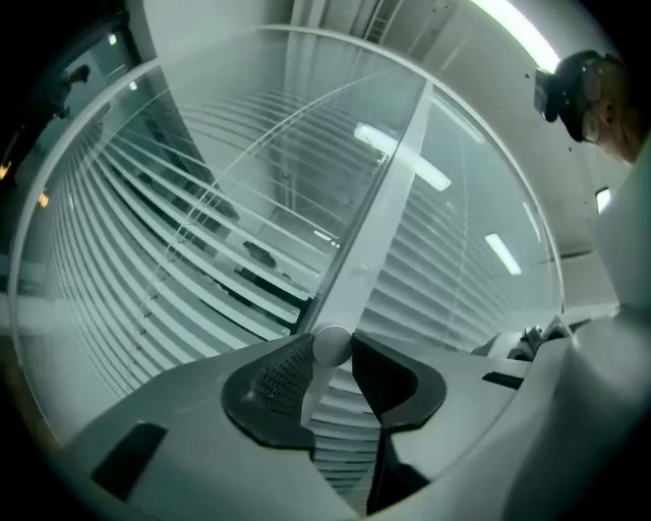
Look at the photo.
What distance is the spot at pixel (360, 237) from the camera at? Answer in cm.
It's 12.8 cm away.

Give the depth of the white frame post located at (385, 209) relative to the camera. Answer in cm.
Estimated at 13.9 cm.

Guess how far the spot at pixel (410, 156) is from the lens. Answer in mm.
Its depth is about 168 mm.

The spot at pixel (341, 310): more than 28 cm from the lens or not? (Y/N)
N

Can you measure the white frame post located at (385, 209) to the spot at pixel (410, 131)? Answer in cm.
~17.9 cm

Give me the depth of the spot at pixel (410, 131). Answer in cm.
Depth: 18.5 cm.

